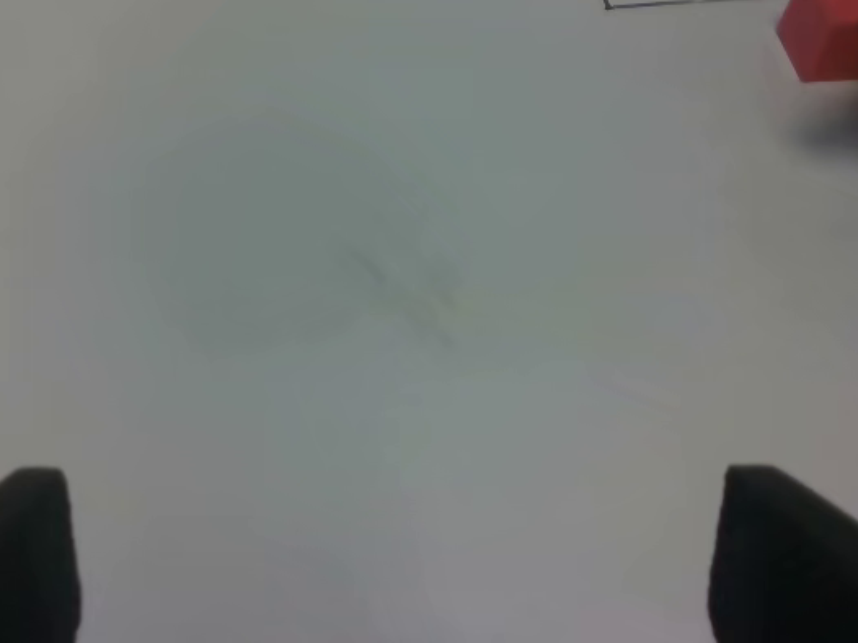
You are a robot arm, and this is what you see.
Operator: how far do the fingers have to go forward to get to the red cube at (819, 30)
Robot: About 37.8 centimetres along the axis.
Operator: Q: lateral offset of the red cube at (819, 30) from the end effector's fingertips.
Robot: Looks like 21.0 centimetres right.
